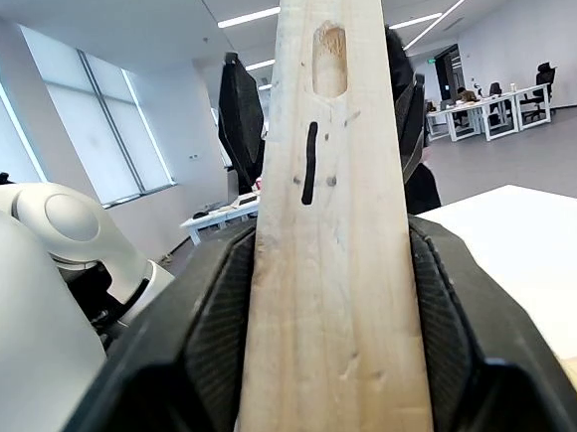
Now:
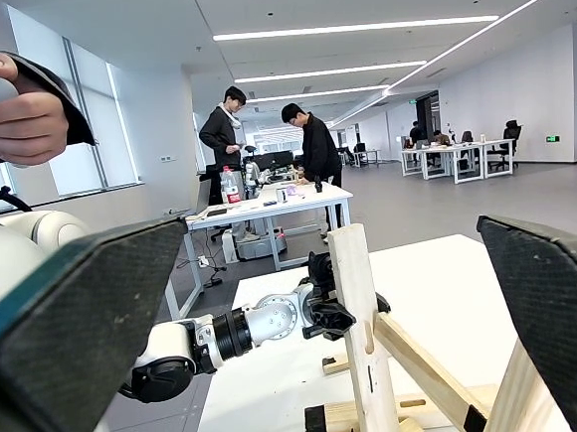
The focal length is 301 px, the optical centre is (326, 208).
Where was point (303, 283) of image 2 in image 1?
hidden
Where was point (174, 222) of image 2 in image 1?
on the gripper
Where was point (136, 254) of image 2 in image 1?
on the gripper
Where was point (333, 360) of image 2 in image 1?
hidden
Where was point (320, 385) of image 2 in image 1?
hidden
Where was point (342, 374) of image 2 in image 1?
hidden
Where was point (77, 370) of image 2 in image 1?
on the gripper
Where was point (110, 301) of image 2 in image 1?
on the gripper
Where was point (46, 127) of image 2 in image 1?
moved
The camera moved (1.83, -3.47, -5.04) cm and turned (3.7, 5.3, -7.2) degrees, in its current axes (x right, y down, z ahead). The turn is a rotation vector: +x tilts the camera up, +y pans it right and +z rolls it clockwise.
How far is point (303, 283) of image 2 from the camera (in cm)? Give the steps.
Match in image 1: hidden, so can't triangulate
Estimated depth ≈ 43.2 cm
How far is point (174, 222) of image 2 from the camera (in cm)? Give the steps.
Match in image 1: it moves with the camera, so can't triangulate
Estimated depth ≈ 8.7 cm
